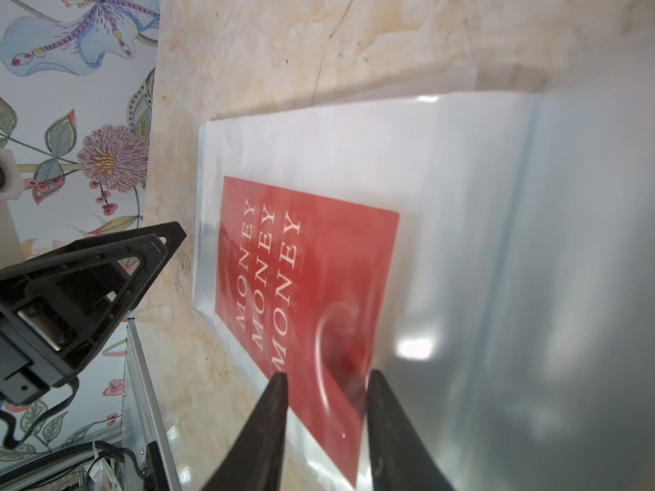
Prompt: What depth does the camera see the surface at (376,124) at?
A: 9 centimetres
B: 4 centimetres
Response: A

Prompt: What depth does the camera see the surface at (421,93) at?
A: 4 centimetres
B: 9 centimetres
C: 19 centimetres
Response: B

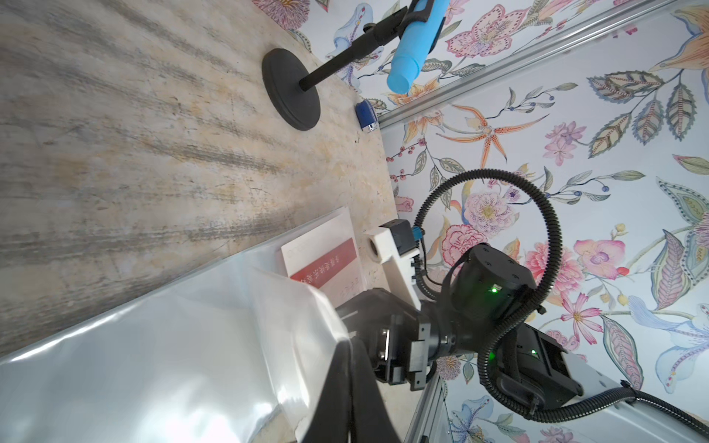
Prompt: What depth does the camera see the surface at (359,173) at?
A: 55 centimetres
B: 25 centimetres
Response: A

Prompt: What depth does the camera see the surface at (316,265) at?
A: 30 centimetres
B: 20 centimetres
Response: A

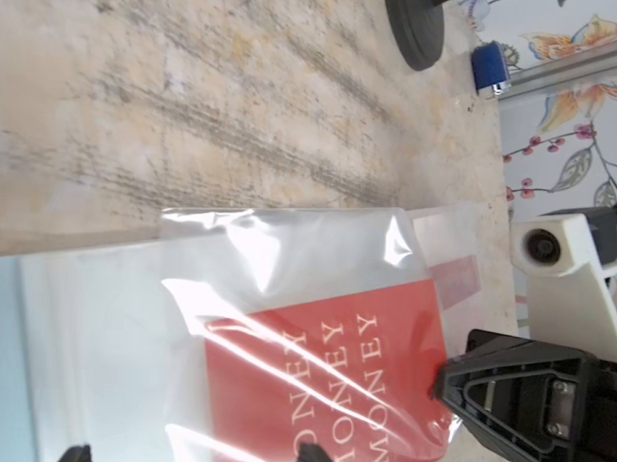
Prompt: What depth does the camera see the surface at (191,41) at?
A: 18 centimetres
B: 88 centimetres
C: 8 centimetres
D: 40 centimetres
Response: A

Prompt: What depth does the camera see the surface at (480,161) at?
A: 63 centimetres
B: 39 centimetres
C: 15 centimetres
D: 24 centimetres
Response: A

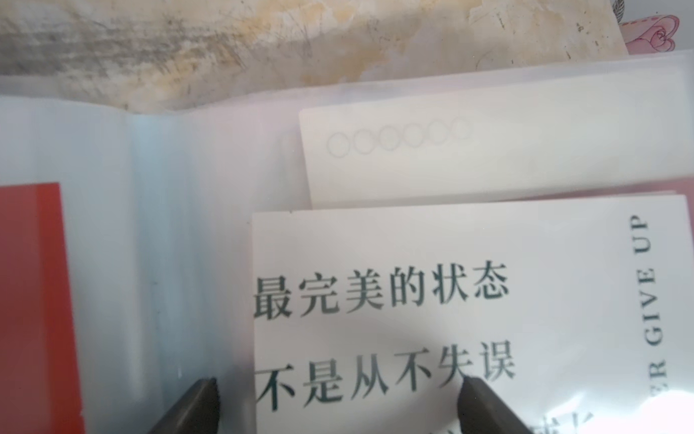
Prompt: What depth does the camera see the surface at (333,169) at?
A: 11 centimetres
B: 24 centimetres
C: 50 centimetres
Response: A

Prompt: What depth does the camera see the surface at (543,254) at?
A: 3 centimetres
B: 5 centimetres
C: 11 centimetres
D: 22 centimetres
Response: C

